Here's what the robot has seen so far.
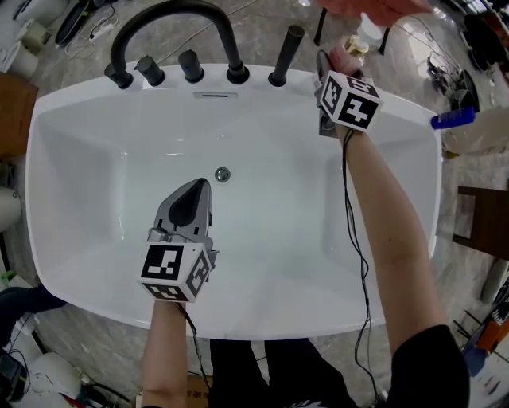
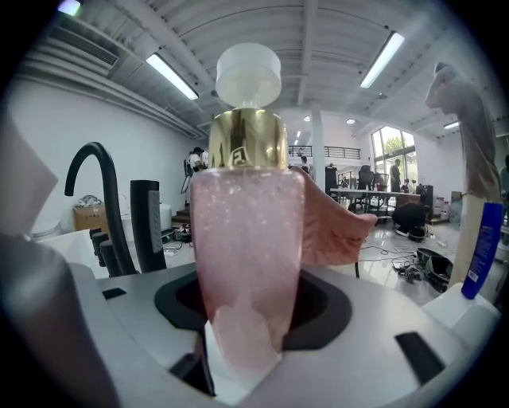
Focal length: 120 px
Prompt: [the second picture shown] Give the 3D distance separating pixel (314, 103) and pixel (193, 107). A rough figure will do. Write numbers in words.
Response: Three hundred one centimetres

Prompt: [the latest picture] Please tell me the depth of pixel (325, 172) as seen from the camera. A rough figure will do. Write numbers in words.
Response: Two hundred thirty-three centimetres

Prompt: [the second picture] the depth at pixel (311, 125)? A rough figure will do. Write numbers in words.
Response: Two hundred thirty-three centimetres

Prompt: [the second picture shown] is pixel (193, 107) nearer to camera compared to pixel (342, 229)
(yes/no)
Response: No

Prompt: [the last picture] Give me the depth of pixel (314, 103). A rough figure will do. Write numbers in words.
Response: Two hundred twenty centimetres

